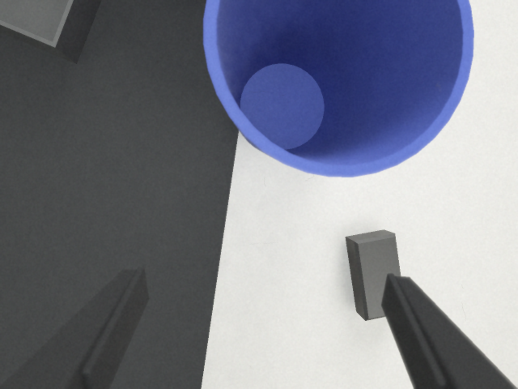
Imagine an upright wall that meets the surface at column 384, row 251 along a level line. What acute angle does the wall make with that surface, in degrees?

90°

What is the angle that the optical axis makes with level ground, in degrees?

83°

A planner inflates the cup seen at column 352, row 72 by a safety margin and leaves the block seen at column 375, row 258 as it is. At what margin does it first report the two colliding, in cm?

5 cm

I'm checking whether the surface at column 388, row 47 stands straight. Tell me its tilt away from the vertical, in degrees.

6°

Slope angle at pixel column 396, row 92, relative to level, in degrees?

84°

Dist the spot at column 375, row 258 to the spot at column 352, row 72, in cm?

9 cm

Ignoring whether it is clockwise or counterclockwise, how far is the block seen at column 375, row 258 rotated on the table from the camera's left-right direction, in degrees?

81°

